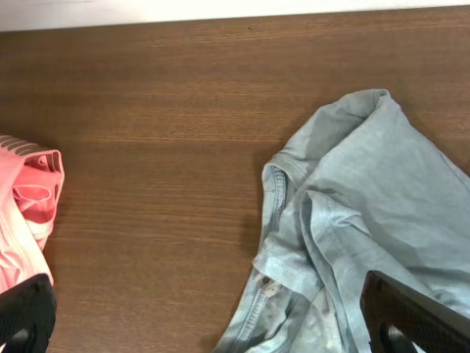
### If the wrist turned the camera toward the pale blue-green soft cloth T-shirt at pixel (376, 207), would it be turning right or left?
right

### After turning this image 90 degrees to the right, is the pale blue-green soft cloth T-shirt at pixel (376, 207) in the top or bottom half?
bottom

